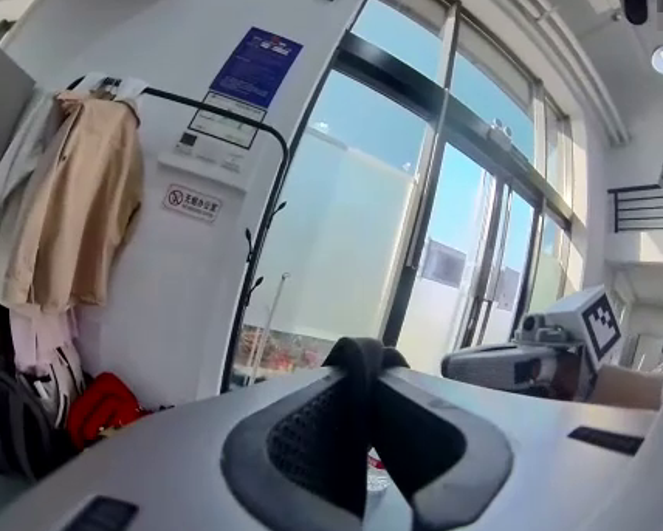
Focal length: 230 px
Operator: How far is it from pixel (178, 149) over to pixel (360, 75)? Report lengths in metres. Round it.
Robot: about 1.39 m
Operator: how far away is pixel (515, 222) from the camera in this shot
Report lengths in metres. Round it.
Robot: about 1.95 m
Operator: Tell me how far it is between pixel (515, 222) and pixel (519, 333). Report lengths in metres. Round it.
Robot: about 2.45 m
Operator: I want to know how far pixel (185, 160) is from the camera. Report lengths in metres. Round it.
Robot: about 0.90 m
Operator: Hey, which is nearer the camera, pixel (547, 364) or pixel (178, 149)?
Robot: pixel (547, 364)
